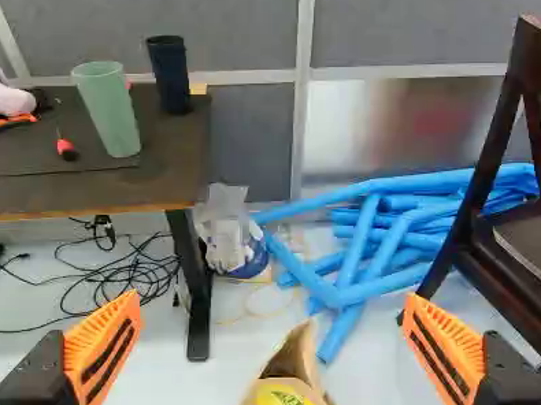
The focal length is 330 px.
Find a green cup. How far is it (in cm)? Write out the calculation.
Position in the image: (100, 80)
Edge pixels: (89, 114), (131, 103)
Size in the image = sqrt((131 - 89)**2 + (114 - 103)**2) = 43 px
Real size ~ 7.5 cm
Depth = focal length * real size / size in the image = 330 * 7.5 / 43 = 57.6 cm
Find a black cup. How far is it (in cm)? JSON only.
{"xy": [167, 52], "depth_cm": 71.1}
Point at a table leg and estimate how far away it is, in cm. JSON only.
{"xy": [197, 274], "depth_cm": 98.4}
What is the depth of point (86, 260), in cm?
131.0
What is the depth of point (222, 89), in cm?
106.0
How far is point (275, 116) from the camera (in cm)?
115.1
